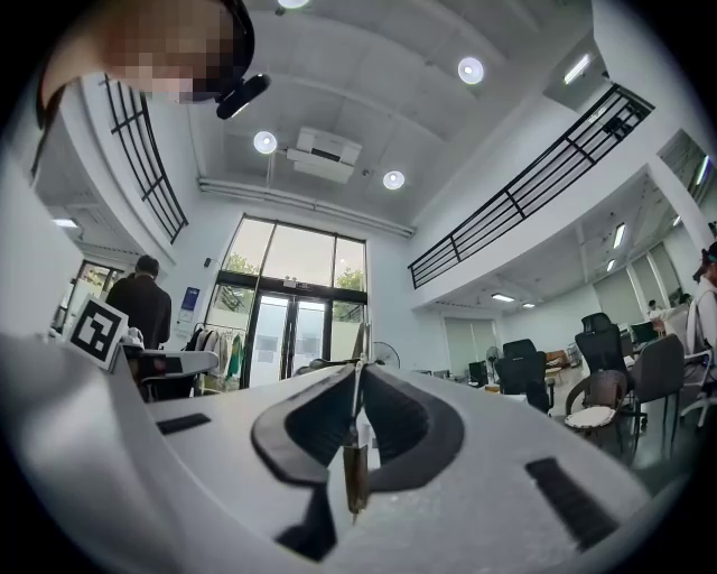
1. quick check: the point at column 419, row 241 or the point at column 255, row 278 closer to cam?
Options: the point at column 255, row 278 | the point at column 419, row 241
the point at column 255, row 278
2. How far is the point at column 255, row 278 away from the point at column 215, row 237?
Options: 1.4 meters | 0.7 meters
1.4 meters
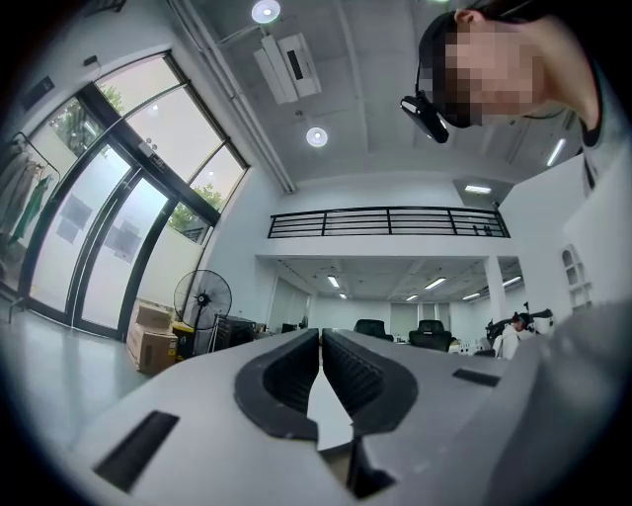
3. quick check: the point at column 438, row 295 or the point at column 243, row 259 closer to cam?
Options: the point at column 243, row 259 | the point at column 438, row 295
the point at column 243, row 259
4. How far is the point at column 228, row 278 away from the point at column 438, row 295?
Options: 11.9 meters | 7.7 meters | 5.0 meters | 18.3 meters
7.7 meters
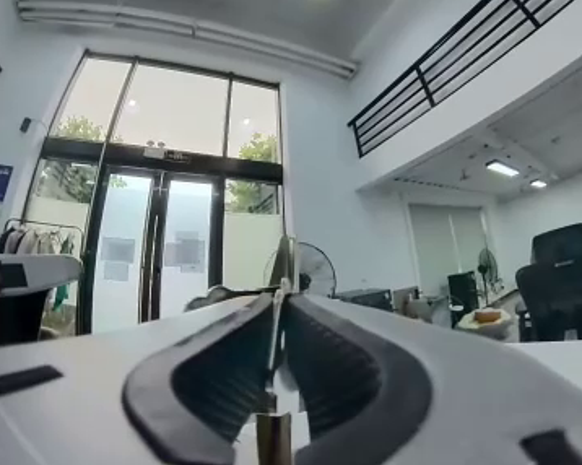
5. How far is the point at column 106, row 254 away from the point at column 142, row 43?
Options: 3.2 meters | 2.1 meters
3.2 meters
